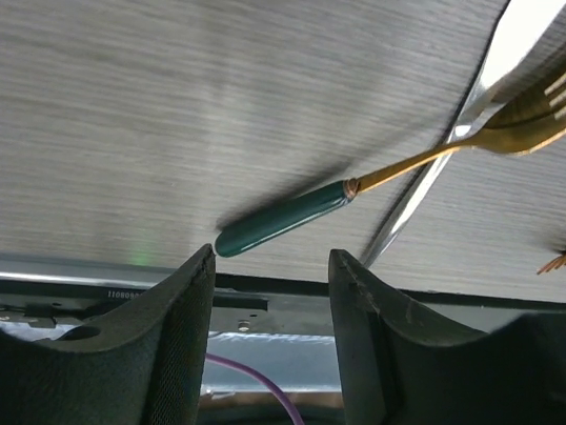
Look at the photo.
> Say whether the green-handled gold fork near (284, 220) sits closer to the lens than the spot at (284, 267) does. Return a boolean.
true
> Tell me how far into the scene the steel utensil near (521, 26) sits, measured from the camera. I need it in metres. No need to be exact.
about 0.11 metres
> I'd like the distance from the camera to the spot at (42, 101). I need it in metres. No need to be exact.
about 0.13 metres
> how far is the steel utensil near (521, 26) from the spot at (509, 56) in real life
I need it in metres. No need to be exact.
about 0.01 metres
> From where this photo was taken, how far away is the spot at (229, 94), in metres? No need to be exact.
about 0.13 metres
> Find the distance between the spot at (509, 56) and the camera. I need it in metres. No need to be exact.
about 0.12 metres
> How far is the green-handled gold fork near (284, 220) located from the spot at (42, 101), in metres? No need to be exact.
about 0.10 metres
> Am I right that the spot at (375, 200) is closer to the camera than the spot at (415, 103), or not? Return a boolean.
false
